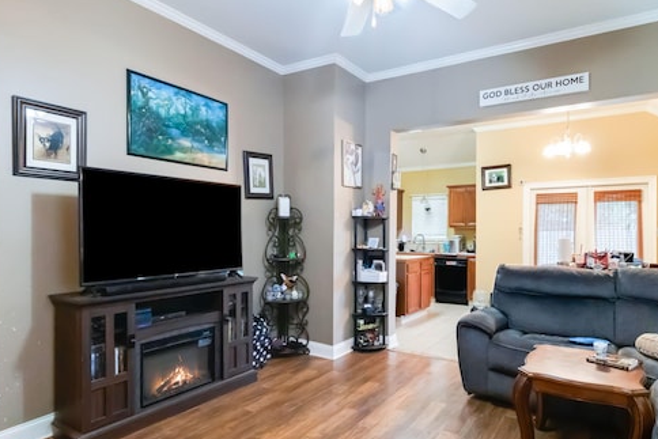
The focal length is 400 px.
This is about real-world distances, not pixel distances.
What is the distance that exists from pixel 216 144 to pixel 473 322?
2.69 meters

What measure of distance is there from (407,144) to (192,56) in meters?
5.01

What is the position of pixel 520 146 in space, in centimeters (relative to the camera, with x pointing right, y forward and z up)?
(310, 638, 118)

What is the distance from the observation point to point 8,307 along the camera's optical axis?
247 centimetres

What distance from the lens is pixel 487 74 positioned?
3.88m

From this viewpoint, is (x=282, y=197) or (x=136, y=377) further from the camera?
(x=282, y=197)

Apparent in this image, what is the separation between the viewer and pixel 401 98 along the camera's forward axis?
440 cm

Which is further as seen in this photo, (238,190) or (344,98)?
(344,98)

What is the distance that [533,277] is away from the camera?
3.19 metres

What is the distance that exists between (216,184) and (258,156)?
931 millimetres

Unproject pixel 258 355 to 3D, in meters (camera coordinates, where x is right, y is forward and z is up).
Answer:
(-0.65, 3.77, -1.28)

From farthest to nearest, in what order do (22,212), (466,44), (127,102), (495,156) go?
(495,156) > (466,44) > (127,102) > (22,212)

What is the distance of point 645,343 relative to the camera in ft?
8.16

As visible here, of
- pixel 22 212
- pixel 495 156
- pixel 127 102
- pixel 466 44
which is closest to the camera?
pixel 22 212

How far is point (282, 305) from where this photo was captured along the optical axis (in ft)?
14.3

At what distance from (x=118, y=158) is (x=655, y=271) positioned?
4055 mm

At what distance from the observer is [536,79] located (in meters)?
3.64

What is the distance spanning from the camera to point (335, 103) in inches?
164

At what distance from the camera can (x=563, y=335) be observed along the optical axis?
2.99 meters

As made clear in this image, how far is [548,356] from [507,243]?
4.48 meters

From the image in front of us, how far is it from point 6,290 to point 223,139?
79.3 inches

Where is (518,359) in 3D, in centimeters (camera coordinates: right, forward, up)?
(134, 271, -99)
